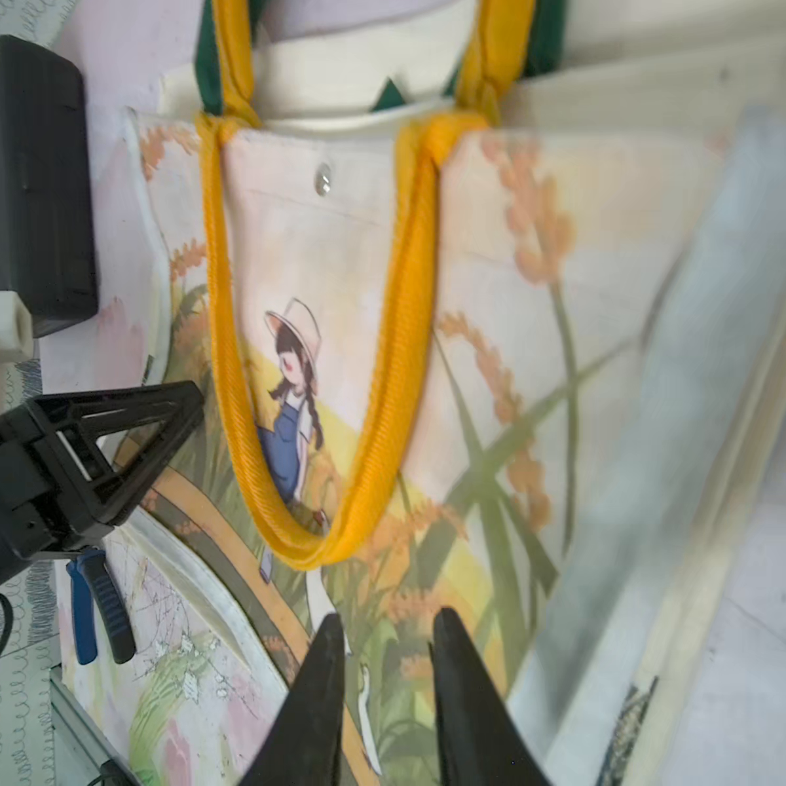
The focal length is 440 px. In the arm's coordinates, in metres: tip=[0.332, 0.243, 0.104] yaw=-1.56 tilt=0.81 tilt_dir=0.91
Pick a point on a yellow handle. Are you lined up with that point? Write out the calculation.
Yellow handle: pixel (430, 137)
Where the gripper would land if lowered straight down: (505, 555)
Gap right in the picture ≈ -0.006 m
Gap up in the picture ≈ 0.114 m
Picture right, in the arm's axes = (cos(yaw), sin(yaw)) = (cos(-1.56), sin(-1.56)) = (0.011, -1.000)
Picture up, in the arm's axes = (-sin(yaw), cos(yaw)) = (1.000, 0.011)
Move = gap right × picture right + gap up × picture up = -0.006 × (0.011, -1.000) + 0.114 × (1.000, 0.011) = (0.114, 0.007) m
Goal = tip + move = (0.332, 0.243) + (0.114, 0.007) = (0.446, 0.250) m
Distance to move = √(0.114² + 0.007²) = 0.114 m
Lined up (within 0.02 m)? 0.114 ≥ 0.02, so no
